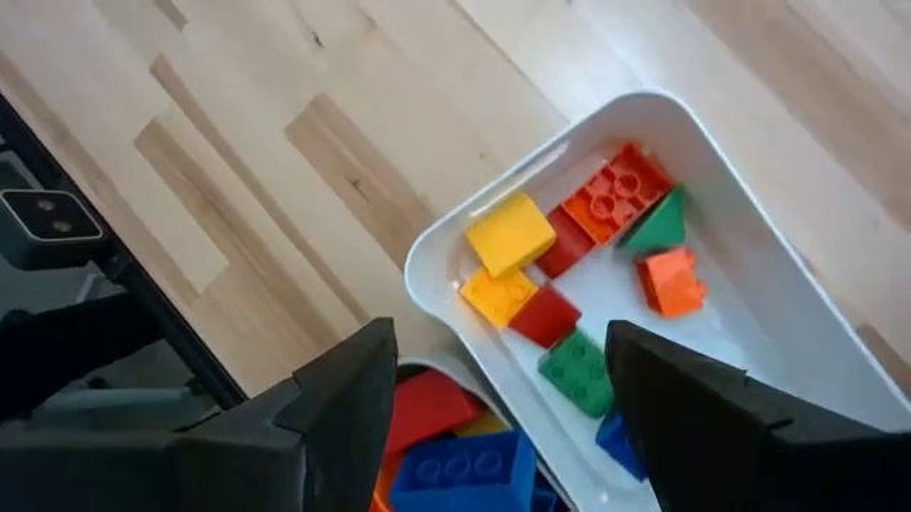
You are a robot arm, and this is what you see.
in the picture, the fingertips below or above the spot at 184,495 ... above
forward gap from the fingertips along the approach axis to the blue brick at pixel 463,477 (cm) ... 6.8
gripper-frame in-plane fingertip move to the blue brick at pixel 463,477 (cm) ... left by 1.2 / down by 11.3
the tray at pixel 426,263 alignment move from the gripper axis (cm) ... left by 2.9 / down by 2.5
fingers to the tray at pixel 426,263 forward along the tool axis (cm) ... 11.2
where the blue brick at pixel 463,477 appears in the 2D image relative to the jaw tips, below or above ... below
